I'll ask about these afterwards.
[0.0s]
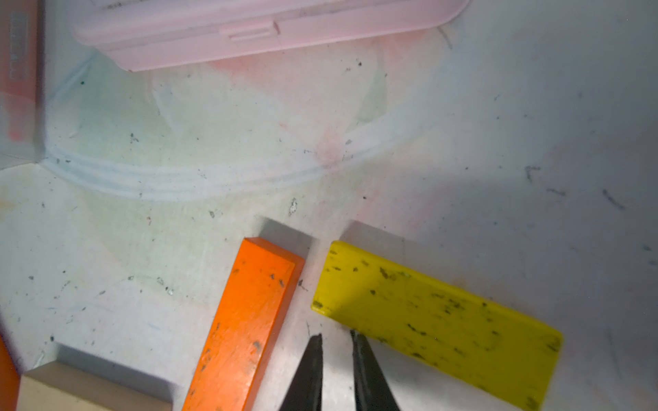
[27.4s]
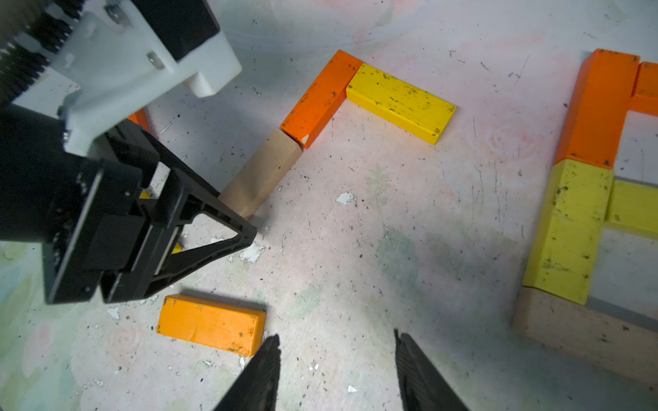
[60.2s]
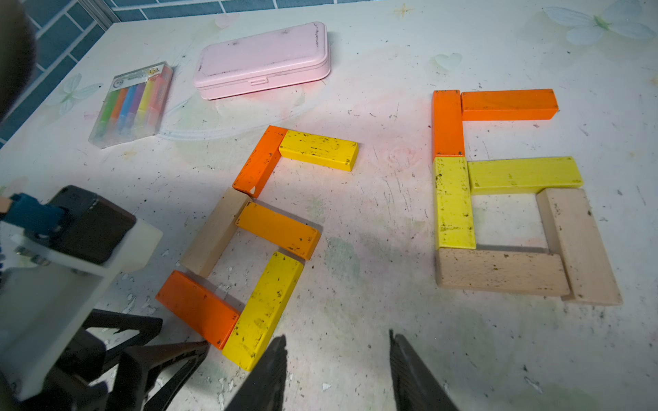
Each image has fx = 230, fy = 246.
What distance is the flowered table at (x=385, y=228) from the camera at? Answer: 9 in
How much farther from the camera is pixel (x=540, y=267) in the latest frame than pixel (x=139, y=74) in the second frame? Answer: 3 in
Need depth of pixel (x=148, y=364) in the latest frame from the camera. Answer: 5 in
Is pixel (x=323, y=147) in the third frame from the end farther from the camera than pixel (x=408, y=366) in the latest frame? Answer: Yes
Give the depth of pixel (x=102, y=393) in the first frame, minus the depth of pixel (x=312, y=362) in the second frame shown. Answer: -2 in
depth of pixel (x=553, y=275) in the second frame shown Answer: 6 in
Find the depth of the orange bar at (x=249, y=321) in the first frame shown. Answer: 4 in
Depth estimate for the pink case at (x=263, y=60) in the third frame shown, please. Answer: 13 in
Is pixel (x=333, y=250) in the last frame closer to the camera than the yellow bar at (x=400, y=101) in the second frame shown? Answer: No
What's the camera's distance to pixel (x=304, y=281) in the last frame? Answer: 9 in
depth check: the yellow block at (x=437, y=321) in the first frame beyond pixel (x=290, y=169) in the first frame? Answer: No
